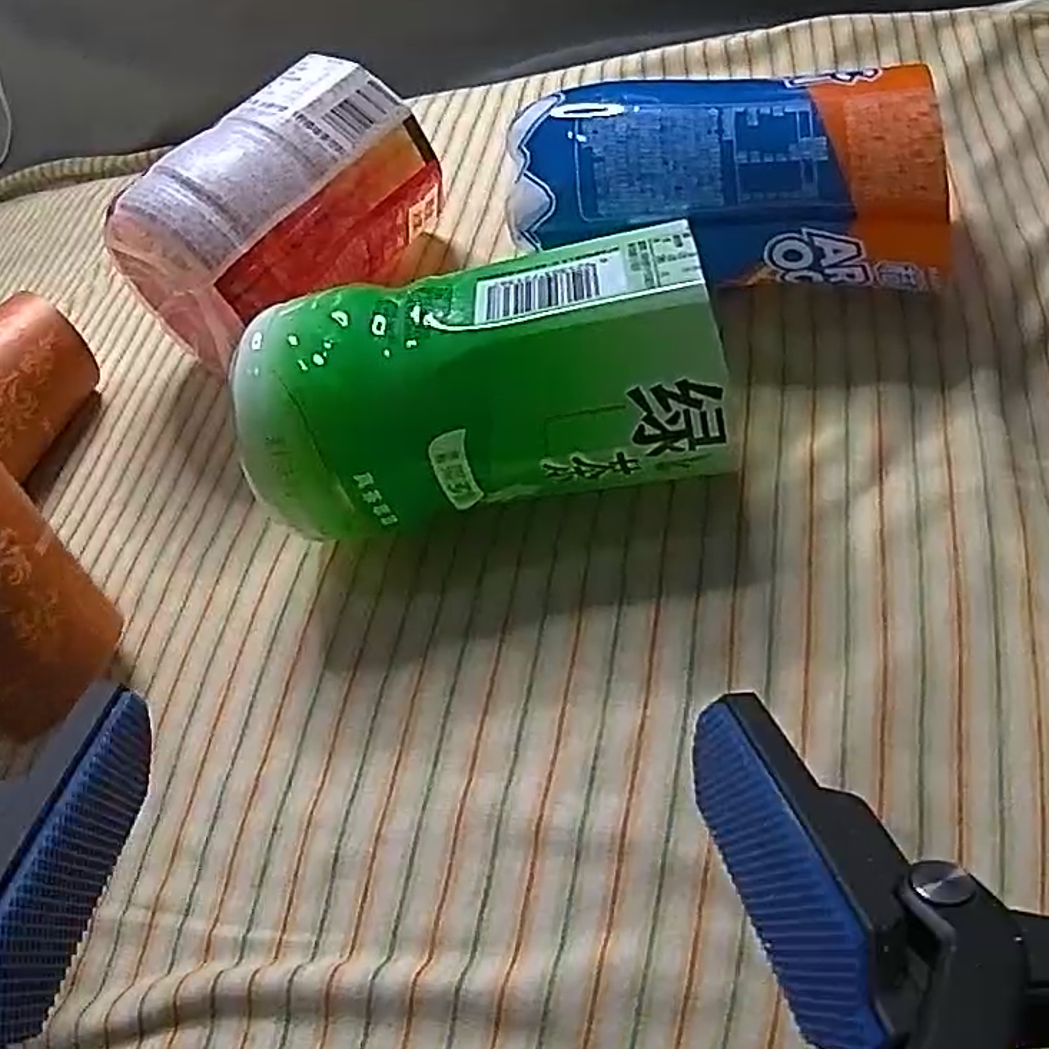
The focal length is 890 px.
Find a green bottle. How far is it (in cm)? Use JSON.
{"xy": [555, 369], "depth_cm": 19.2}
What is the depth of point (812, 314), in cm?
23.6
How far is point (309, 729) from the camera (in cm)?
21.7
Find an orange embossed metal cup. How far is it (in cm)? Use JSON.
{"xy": [16, 641], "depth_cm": 21.6}
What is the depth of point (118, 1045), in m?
0.177
